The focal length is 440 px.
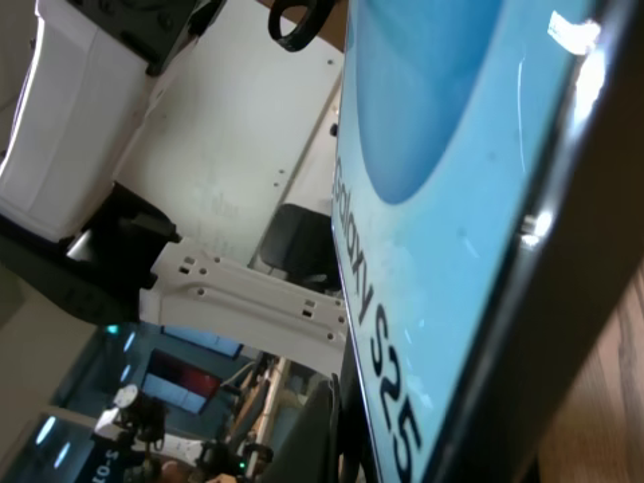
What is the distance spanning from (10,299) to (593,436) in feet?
14.153

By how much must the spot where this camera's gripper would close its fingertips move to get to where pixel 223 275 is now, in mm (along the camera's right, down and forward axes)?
(-86, -7, 263)

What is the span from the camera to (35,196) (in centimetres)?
29.2

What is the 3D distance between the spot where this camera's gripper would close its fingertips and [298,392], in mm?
1579

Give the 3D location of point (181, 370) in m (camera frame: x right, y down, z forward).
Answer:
(-0.642, 0.598, 2.061)

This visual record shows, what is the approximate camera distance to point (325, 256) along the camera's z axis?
2411 mm

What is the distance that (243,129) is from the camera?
2715 mm

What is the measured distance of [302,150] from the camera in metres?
2.717

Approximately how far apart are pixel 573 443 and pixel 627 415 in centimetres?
5.4

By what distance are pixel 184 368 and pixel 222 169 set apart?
1.348 metres

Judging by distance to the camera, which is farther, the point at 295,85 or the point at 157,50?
the point at 295,85

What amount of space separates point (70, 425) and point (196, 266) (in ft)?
13.581

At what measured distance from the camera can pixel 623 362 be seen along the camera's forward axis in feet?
1.045

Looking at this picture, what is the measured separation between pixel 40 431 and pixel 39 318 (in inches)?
35.44

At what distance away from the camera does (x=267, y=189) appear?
292.5 centimetres

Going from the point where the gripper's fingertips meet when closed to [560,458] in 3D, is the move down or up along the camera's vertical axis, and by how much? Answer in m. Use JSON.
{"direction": "down", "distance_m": 0.143}

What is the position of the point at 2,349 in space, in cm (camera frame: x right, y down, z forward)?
(-255.2, 86.5, 366.5)

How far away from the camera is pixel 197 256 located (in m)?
0.359

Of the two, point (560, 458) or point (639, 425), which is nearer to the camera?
point (639, 425)

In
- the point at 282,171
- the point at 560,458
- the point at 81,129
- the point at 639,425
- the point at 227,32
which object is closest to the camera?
the point at 81,129

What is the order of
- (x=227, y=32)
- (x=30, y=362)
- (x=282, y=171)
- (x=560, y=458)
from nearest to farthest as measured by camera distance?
1. (x=560, y=458)
2. (x=227, y=32)
3. (x=282, y=171)
4. (x=30, y=362)

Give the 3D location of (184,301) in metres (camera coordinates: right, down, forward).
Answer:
(-0.106, 0.046, 0.346)

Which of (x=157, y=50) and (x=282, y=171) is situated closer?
(x=157, y=50)

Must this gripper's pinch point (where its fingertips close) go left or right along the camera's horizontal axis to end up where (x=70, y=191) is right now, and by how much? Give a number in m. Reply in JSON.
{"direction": "left", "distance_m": 0.167}

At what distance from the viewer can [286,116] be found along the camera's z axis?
8.585ft

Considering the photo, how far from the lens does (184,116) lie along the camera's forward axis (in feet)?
8.973

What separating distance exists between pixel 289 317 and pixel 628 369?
0.265 metres
